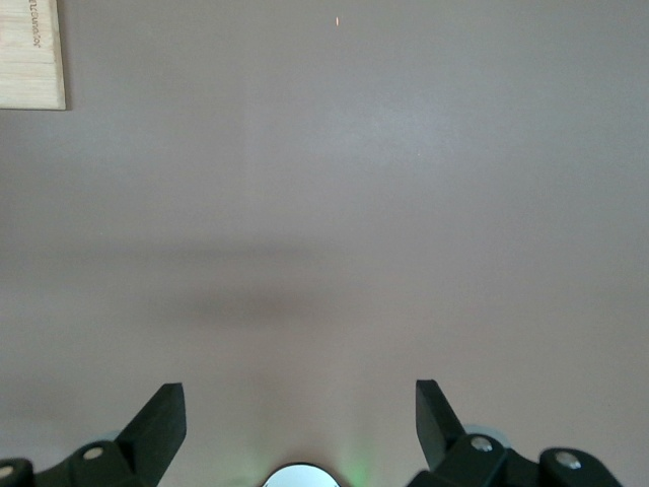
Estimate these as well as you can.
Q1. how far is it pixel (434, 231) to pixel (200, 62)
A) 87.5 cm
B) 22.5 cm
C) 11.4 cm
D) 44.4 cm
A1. D)

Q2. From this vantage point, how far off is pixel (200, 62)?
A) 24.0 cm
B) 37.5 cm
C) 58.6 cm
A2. C)

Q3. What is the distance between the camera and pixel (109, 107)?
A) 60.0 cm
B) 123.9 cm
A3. A)

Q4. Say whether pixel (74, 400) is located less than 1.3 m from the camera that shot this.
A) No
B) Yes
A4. B)

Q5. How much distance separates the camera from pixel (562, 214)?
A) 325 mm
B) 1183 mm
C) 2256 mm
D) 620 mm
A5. D)

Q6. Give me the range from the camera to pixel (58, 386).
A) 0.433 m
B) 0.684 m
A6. B)

